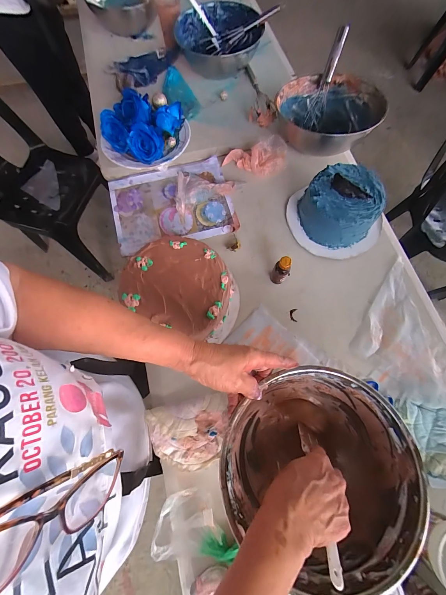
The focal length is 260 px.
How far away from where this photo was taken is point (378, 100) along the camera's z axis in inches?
23.16

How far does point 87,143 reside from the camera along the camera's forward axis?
58.03 inches

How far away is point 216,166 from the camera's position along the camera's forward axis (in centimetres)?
64.4

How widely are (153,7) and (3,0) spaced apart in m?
0.562

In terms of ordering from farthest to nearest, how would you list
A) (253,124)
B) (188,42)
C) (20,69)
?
1. (20,69)
2. (188,42)
3. (253,124)

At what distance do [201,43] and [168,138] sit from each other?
1.293ft

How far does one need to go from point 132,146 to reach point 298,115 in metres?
0.435

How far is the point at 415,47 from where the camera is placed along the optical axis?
1873 millimetres

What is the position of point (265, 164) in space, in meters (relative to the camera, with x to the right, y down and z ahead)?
(0.103, -0.322, 0.624)

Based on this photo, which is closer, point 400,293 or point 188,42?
point 400,293

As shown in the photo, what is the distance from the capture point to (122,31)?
82.4 cm

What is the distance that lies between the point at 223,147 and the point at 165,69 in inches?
13.83

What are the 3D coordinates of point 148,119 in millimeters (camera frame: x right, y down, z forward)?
(-177, -421, 610)

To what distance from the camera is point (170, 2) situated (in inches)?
28.18

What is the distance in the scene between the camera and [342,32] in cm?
58.7

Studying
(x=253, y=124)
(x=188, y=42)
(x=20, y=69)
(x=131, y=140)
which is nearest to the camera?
(x=131, y=140)

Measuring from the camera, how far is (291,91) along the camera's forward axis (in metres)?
0.633

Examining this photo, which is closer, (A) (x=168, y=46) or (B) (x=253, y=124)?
(B) (x=253, y=124)

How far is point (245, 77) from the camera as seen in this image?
768 mm

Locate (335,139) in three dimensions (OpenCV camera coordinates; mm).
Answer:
(239, -334, 544)

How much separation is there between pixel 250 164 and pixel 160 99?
28.5 cm

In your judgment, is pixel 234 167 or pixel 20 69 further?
pixel 20 69

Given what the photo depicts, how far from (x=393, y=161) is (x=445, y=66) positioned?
34.28 inches
